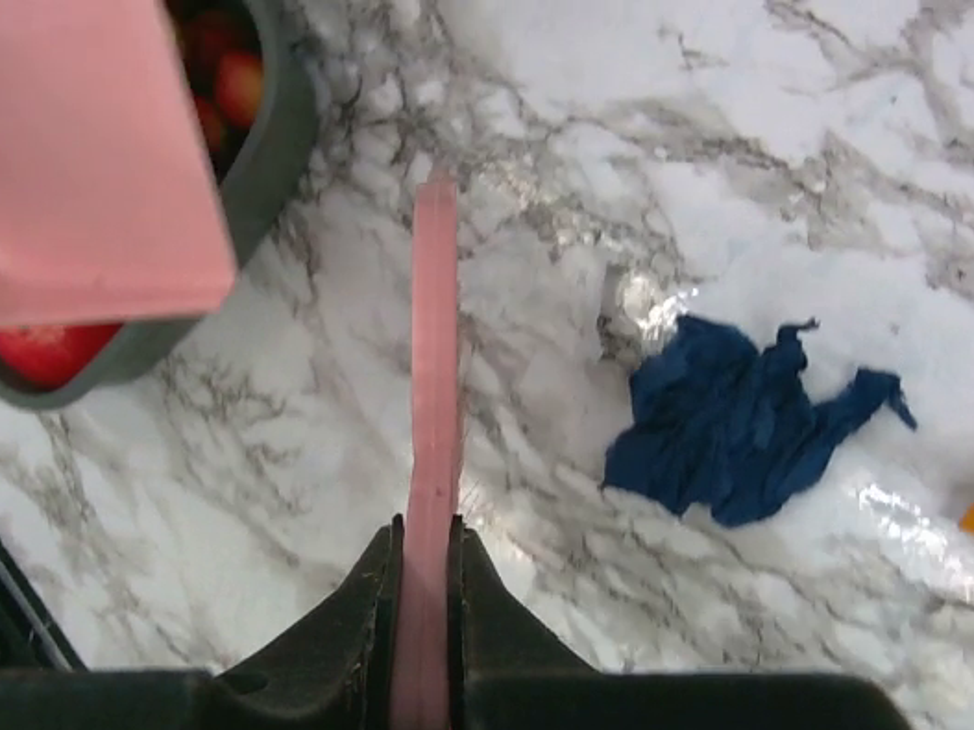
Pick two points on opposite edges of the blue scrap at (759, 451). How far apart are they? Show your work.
Actual size ~ 6.8 cm
Edges: (757, 519), (764, 351)
Size in pixels = sqrt((764 - 757)**2 + (519 - 351)**2) = 168 px
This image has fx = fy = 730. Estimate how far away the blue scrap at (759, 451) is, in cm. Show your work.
Depth = focal length * actual size / size in pixels = 730 * 6.8 / 168 = 29.5 cm
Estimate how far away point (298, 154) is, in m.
0.364
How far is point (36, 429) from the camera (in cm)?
47.1
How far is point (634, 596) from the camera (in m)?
0.326
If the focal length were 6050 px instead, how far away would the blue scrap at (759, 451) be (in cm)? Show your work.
Depth = focal length * actual size / size in pixels = 6050 * 6.8 / 168 = 244.9 cm
